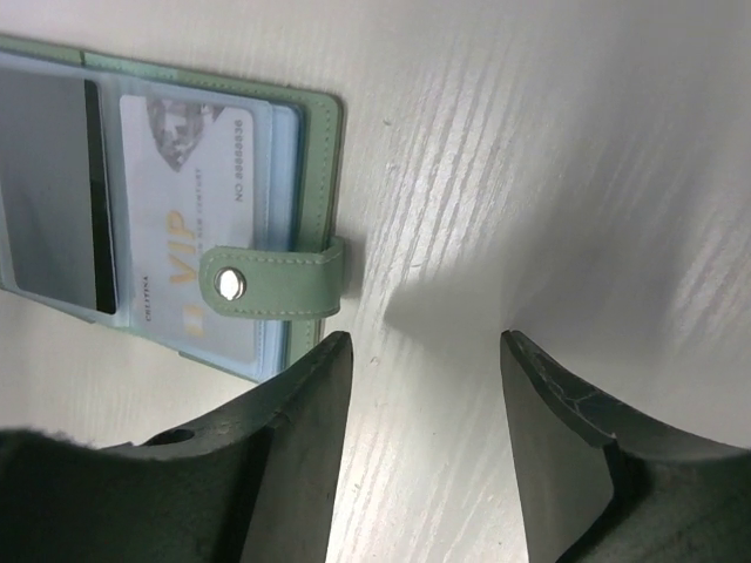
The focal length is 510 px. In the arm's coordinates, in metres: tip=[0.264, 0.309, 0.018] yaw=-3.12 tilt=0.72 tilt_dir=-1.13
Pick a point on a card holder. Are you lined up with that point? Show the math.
Card holder: at (157, 164)
Spot straight below the gripper: (436, 329)
Error right in the picture ≈ -0.095 m
Error up in the picture ≈ 0.050 m
Picture right, in the arm's axes = (cos(yaw), sin(yaw)) = (cos(-3.12), sin(-3.12)) = (-1.000, -0.022)
Picture up, in the arm's axes = (-sin(yaw), cos(yaw)) = (0.022, -1.000)
Move = error right × picture right + error up × picture up = -0.095 × (-1.000, -0.022) + 0.050 × (0.022, -1.000) = (0.096, -0.048) m
Goal = tip + move = (0.264, 0.309) + (0.096, -0.048) = (0.360, 0.261) m
Distance to move = √(0.096² + (-0.048)²) = 0.107 m
Lined up (within 0.02 m)? 0.107 ≥ 0.02, so no
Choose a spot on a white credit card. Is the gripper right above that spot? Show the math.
White credit card: at (185, 137)
Spot straight below the gripper: (436, 329)
Error right in the picture ≈ -0.081 m
Error up in the picture ≈ 0.059 m
Picture right, in the arm's axes = (cos(yaw), sin(yaw)) = (cos(-3.12), sin(-3.12)) = (-1.000, -0.022)
Picture up, in the arm's axes = (-sin(yaw), cos(yaw)) = (0.022, -1.000)
Move = error right × picture right + error up × picture up = -0.081 × (-1.000, -0.022) + 0.059 × (0.022, -1.000) = (0.082, -0.057) m
Goal = tip + move = (0.264, 0.309) + (0.082, -0.057) = (0.346, 0.252) m
Distance to move = √(0.082² + (-0.057)²) = 0.100 m
Lined up (within 0.02 m)? 0.100 ≥ 0.02, so no
